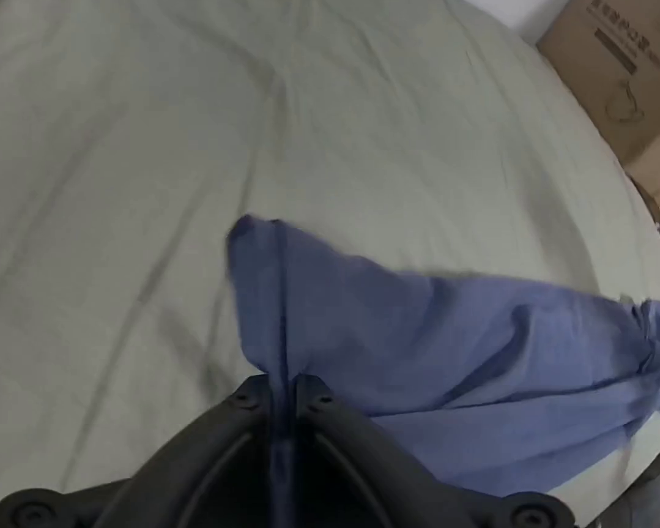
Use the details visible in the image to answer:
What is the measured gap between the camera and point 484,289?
0.797ft

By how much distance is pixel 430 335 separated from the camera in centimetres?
20.6

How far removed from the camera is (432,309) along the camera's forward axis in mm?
214

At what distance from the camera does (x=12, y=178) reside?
144 millimetres

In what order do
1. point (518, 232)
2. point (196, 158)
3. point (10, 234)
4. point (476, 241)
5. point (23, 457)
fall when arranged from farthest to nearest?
1. point (518, 232)
2. point (476, 241)
3. point (196, 158)
4. point (10, 234)
5. point (23, 457)

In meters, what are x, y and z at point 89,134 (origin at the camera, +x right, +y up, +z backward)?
(-0.154, 0.081, -0.177)

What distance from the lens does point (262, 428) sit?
8.4 cm

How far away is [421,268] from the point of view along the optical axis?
0.782 ft

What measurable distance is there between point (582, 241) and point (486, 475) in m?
0.332

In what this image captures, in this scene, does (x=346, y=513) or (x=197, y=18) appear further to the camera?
(x=197, y=18)

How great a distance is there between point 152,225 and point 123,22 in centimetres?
23.1

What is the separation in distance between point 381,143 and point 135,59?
0.219 metres

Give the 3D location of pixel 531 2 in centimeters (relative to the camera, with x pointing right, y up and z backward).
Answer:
(72.5, 85.1, -83.5)

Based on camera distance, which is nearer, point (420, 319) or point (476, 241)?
point (420, 319)

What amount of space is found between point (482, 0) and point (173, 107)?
1.154m

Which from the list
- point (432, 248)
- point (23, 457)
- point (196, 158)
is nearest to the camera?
point (23, 457)

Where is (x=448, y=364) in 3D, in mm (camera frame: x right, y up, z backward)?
(73, -63, -204)

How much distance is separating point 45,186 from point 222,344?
14.0 centimetres

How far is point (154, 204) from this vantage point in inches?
7.02

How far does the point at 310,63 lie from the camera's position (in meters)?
0.296

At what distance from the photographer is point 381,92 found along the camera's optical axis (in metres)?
0.318

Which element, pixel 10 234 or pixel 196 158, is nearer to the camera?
pixel 10 234

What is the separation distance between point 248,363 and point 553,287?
0.934 feet
